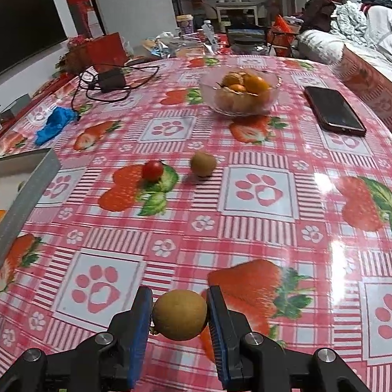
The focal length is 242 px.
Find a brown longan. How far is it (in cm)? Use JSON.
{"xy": [180, 314], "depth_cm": 10.0}
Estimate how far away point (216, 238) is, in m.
0.198
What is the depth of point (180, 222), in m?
0.216
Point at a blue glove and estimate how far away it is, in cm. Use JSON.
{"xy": [57, 124], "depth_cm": 41.1}
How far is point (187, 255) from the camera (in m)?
0.194
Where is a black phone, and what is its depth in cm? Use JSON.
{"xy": [336, 111], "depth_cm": 28.2}
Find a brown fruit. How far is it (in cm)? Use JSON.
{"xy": [203, 164], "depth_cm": 23.0}
